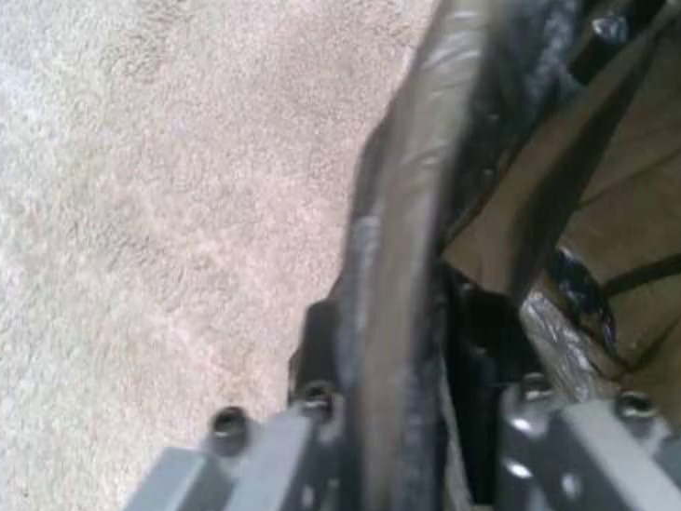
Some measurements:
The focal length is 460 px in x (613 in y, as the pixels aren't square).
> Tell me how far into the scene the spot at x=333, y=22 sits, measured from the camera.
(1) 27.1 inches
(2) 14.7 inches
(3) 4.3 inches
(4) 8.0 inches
2
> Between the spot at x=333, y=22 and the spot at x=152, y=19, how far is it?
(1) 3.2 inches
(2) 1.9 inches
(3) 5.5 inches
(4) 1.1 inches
3
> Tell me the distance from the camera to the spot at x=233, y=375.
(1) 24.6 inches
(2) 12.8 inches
2
